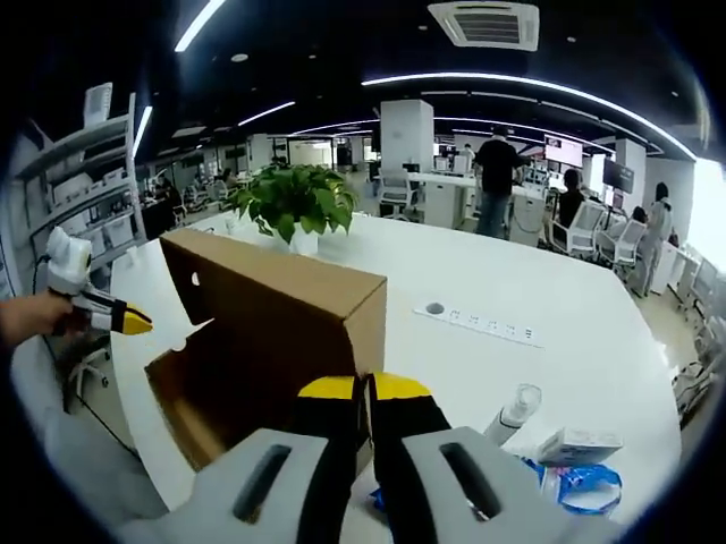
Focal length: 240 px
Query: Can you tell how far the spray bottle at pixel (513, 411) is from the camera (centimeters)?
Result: Somewhere near 16.6 centimeters.
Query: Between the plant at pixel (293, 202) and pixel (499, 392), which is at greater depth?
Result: I think the plant at pixel (293, 202).
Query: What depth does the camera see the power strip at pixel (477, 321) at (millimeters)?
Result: It's about 441 millimeters away.
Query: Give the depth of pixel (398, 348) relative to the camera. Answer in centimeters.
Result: That's 39.2 centimeters.
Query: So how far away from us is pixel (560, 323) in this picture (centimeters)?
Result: 39.5 centimeters, roughly.
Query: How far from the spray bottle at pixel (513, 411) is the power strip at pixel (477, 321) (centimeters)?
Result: Around 29.0 centimeters, point to point.
